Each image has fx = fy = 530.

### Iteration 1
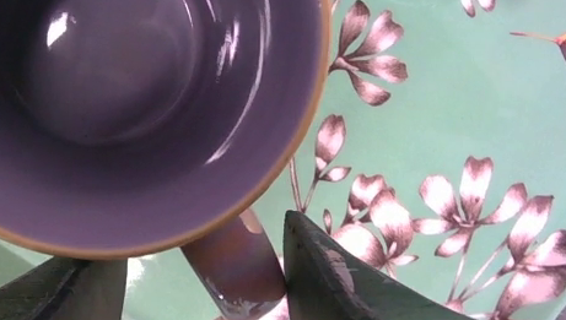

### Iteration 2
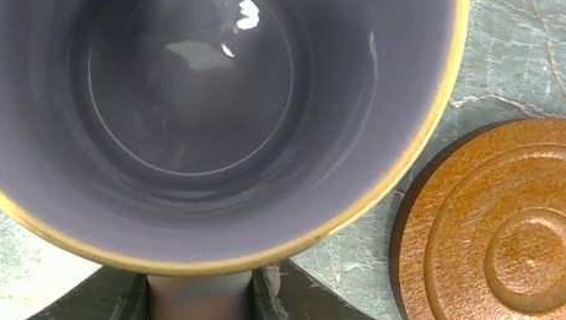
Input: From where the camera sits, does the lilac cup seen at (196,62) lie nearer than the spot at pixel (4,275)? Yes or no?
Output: Yes.
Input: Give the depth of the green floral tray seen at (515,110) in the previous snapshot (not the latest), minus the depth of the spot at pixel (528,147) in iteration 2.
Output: 56 millimetres.
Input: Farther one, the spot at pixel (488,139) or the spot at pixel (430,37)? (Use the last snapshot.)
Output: The spot at pixel (488,139).
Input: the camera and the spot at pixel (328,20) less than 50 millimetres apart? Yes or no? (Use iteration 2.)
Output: No.
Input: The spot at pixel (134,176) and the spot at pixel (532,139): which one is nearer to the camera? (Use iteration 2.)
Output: The spot at pixel (134,176).
